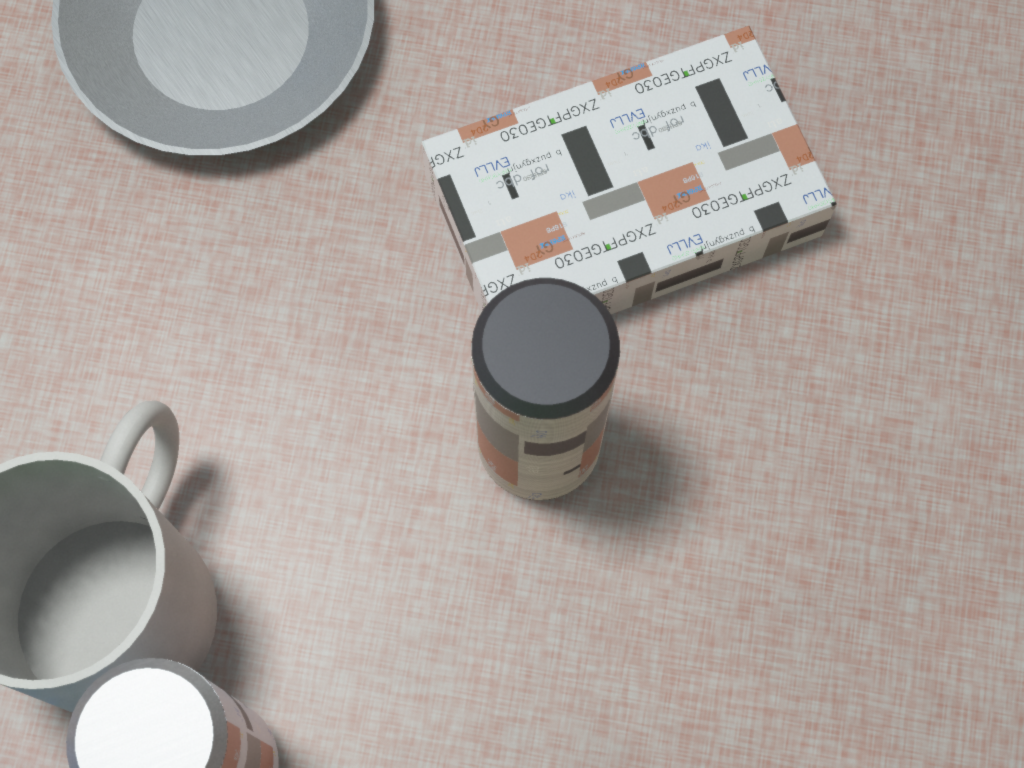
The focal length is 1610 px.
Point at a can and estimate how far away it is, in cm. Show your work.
Location: (543, 385)
Edges: (474, 388), (613, 388)
Size in the image = 613 - 474 = 139 px
Real size ~ 5.0 cm
Distance = focal length * real size / size in the image = 1610 * 5.0 / 139 = 57.9 cm
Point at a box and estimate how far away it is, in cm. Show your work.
Location: (633, 179)
Edges: (456, 248), (798, 127)
Size in the image = sqrt((798 - 456)**2 + (248 - 127)**2) = 363 px
Real size ~ 15.8 cm
Distance = focal length * real size / size in the image = 1610 * 15.8 / 363 = 70.1 cm
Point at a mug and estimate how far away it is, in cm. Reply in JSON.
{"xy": [96, 566], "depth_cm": 67.5}
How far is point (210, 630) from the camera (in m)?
0.66
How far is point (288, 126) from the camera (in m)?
0.71
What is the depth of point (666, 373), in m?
0.70
